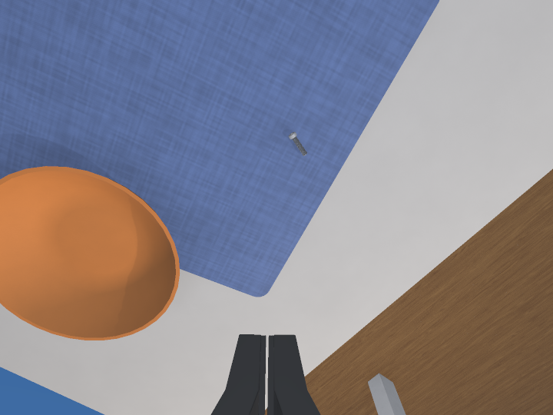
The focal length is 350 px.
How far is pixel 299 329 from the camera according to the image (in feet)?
1.131

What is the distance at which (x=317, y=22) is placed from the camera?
0.234 metres

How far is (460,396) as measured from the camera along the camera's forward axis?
158.4 cm

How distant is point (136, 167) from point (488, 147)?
0.280m

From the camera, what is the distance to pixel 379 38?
239 mm

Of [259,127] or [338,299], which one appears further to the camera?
[338,299]

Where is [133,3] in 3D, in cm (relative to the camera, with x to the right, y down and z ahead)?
(-9.4, -13.3, 22.6)

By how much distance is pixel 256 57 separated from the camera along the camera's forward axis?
0.793 feet

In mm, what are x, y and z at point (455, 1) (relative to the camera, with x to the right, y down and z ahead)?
(121, -139, 234)

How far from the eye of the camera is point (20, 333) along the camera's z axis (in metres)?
0.334

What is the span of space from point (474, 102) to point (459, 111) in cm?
1.2

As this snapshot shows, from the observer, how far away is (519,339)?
1452mm

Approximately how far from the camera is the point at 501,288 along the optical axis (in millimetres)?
1341

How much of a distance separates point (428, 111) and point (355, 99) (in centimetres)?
5.8

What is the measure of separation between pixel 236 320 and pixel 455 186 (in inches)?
9.16

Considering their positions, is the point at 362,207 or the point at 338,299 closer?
the point at 362,207

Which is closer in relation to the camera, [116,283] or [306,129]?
[306,129]
